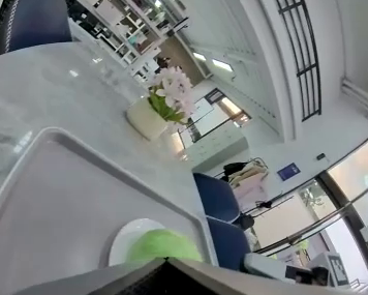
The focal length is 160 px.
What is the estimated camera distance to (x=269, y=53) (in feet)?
8.219

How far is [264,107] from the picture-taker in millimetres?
4158

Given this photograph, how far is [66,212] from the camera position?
0.125 meters

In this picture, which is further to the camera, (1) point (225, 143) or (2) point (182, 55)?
(2) point (182, 55)

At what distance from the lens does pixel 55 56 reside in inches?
11.92

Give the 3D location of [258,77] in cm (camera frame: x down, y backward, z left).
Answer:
(-164.1, -344.7, -170.2)

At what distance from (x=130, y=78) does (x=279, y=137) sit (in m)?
3.976

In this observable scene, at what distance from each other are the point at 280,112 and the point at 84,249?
3916 millimetres

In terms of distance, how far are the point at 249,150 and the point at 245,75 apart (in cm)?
196.2

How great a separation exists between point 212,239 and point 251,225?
2.917 metres

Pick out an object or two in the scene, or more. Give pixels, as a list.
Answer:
- vegetable (160, 244)

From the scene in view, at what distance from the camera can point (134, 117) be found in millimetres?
432

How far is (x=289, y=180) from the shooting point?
303.2 cm

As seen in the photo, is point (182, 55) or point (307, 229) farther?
point (182, 55)

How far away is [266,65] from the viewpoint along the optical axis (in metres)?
2.710

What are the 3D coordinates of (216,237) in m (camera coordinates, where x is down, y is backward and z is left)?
(0.303, -0.475, -0.120)

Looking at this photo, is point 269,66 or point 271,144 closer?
point 269,66

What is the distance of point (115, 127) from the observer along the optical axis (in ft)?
1.141
